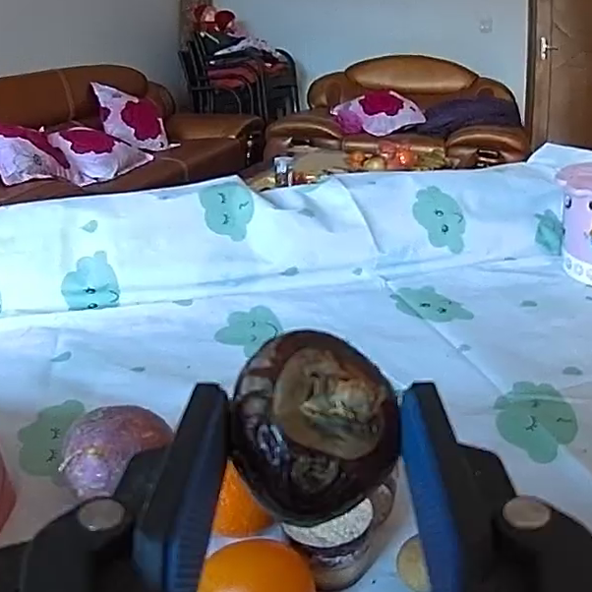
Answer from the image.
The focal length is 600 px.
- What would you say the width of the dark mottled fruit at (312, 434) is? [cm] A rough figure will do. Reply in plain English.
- The span of the dark mottled fruit at (312, 434) from edge to edge is 4 cm.
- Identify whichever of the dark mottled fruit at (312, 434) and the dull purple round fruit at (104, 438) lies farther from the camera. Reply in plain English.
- Of the dark mottled fruit at (312, 434) and the dull purple round fruit at (104, 438), the more remote from the camera is the dull purple round fruit.
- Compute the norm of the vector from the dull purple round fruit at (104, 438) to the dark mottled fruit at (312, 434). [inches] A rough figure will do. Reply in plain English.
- Taking depth into account, the dull purple round fruit at (104, 438) and the dark mottled fruit at (312, 434) are 5 in apart.
